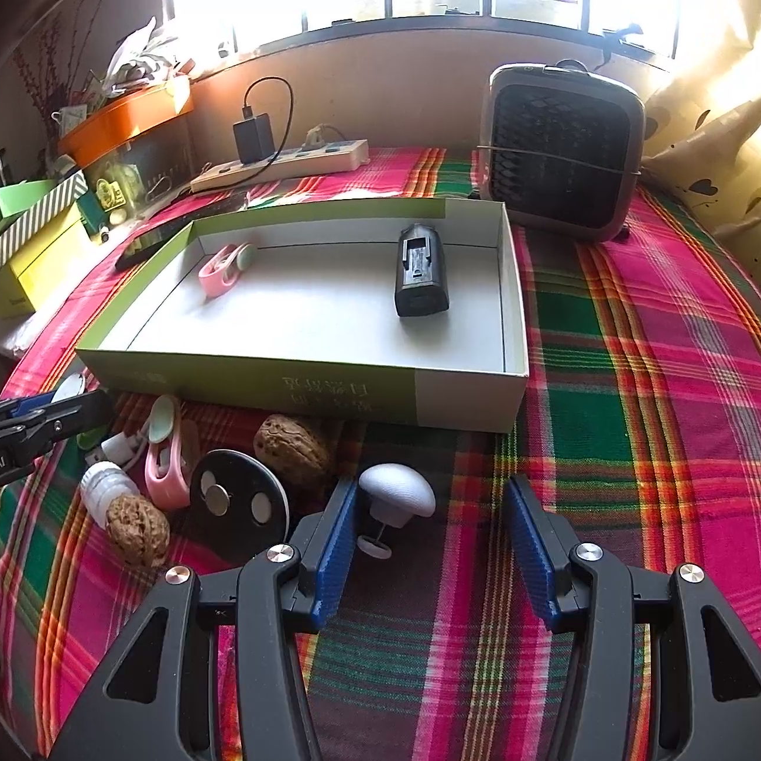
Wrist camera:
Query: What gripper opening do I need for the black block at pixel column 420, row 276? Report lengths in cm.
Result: Best guess: 2.5 cm.
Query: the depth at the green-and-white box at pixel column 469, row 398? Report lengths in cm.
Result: About 12.4 cm.
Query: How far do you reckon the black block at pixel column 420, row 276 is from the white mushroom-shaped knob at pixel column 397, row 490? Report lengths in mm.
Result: That's roughly 112 mm.
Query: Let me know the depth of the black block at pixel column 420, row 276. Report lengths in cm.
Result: Maybe 17.4 cm.
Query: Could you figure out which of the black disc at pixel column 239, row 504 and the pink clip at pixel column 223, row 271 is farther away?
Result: I think the pink clip.
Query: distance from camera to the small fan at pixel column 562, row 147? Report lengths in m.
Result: The depth is 0.190 m.
